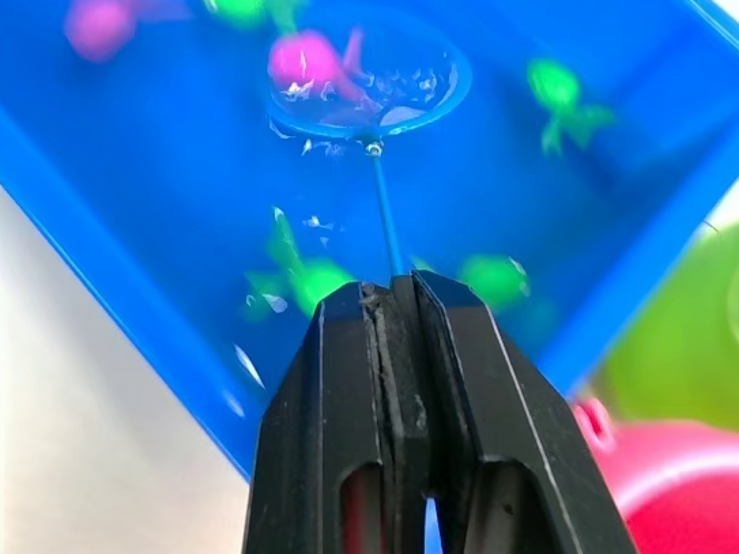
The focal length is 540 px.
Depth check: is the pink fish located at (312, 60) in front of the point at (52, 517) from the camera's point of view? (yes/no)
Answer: No.
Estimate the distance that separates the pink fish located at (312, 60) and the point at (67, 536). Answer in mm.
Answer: 170 millimetres.
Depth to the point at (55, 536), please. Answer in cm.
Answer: 15 centimetres.
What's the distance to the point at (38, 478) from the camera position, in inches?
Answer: 6 inches.
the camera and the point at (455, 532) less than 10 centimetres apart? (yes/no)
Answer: Yes.
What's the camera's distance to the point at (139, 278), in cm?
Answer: 10 centimetres.
